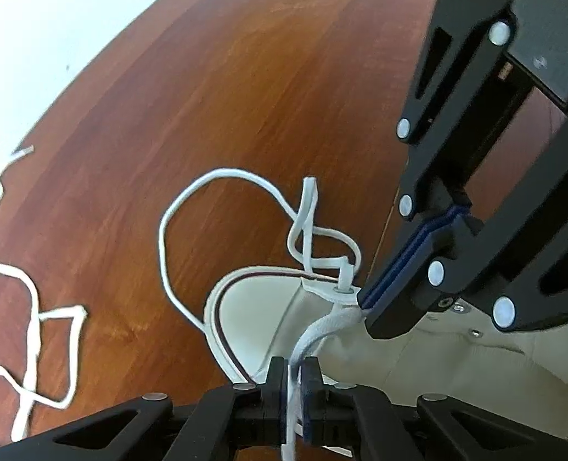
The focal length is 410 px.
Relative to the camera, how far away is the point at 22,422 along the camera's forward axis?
25.3 cm

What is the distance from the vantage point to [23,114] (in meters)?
0.470

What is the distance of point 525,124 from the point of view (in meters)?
0.318

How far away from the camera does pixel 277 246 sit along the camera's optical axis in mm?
298

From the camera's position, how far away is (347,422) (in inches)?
3.93

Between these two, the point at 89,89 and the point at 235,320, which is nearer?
the point at 235,320

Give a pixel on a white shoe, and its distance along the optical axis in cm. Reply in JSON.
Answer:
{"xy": [253, 323], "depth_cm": 22.0}

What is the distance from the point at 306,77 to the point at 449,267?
0.341 m

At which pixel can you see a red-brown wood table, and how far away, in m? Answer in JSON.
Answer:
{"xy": [231, 71], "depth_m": 0.435}

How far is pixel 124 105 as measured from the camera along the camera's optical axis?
448 millimetres

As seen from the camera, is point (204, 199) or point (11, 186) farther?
point (11, 186)

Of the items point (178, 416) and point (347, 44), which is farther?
point (347, 44)

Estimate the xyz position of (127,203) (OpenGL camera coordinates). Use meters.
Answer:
(-0.140, 0.026, -0.357)

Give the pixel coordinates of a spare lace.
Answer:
[34,346]

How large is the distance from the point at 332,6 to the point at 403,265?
0.467 metres

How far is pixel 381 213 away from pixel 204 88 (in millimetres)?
249

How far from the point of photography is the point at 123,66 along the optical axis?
20.00 inches

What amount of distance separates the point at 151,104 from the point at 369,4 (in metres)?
0.298

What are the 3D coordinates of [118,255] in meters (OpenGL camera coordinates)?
(-0.138, -0.019, -0.327)

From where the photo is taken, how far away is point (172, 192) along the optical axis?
35.1cm
